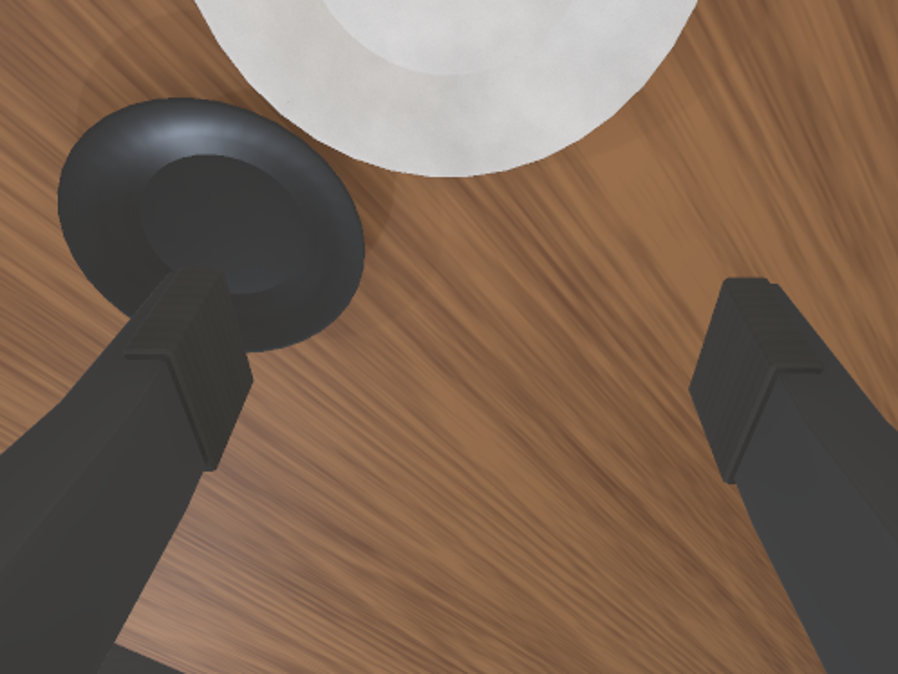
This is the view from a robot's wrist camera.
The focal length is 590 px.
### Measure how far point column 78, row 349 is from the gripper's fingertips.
41.8 cm

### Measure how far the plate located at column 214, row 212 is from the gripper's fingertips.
29.9 cm

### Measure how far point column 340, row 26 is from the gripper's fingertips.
24.6 cm

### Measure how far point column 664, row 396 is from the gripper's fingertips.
39.8 cm

